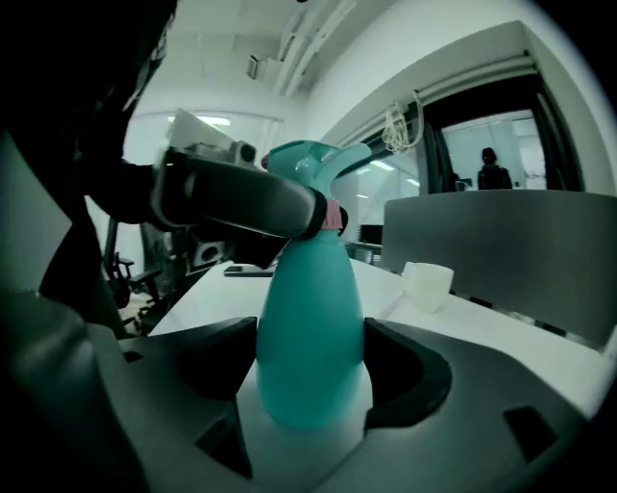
Give me the depth of pixel (330, 292).
2.6 in

Give me the depth of pixel (404, 132).
24.7 in

Give me the depth of pixel (395, 236).
17.0 in

Give me the depth of pixel (379, 302).
10.4 in

